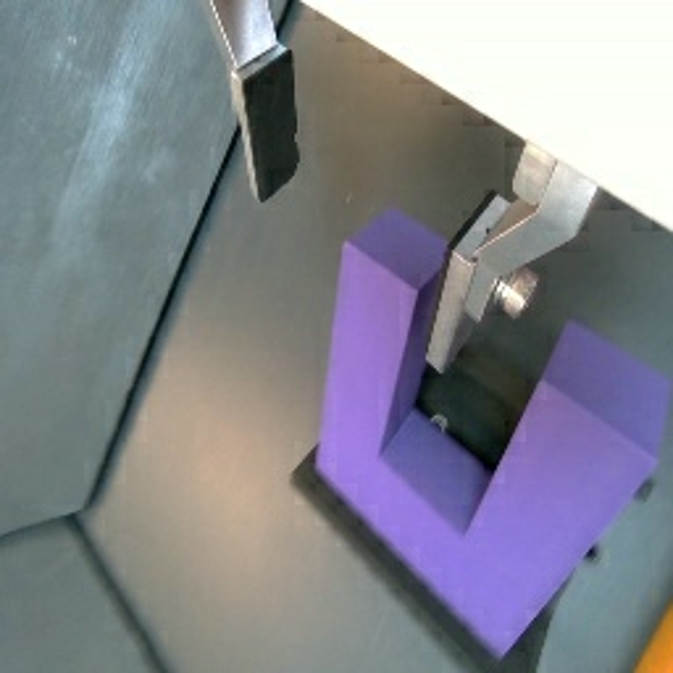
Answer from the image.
[request] Where along the depth axis is the spot at <88, 40>, counting from the camera in centimeters?
[reply] 25.2 cm
[request] Tell me the distance from the viewpoint to the spot at <498, 356>. Answer in centimeters.
[reply] 20.5 cm
[request] Work out how far the spot at <143, 327> is from the spot at <208, 69>. Answer in centimeters.
[reply] 14.0 cm
[request] The spot at <143, 327>: more than 20 cm from the lens or not?
[reply] yep
[request] How far into the scene is the spot at <390, 453>, counting from the camera in centimeters?
[reply] 17.2 cm
[request] What's the range from the camera to the spot at <571, 277> in centimeters?
[reply] 19.5 cm
[request] Looking at this photo, what's the depth of the spot at <208, 69> in centimeters?
[reply] 27.0 cm
